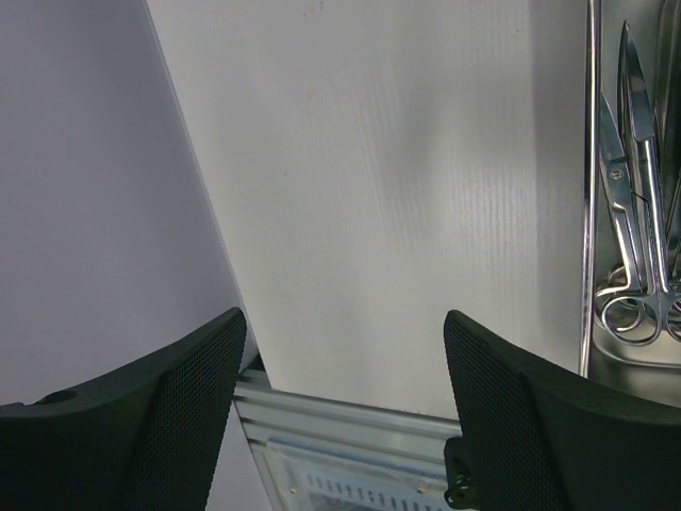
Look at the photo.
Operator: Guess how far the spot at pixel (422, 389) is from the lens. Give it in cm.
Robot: 31.9 centimetres
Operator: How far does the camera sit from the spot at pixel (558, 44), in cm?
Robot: 19.1 centimetres
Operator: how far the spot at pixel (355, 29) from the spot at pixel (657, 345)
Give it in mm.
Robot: 239 millimetres
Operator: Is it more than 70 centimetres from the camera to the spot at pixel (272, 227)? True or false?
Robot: false
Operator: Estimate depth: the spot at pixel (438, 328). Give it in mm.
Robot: 288 millimetres
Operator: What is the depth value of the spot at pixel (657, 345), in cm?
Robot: 22.6 centimetres
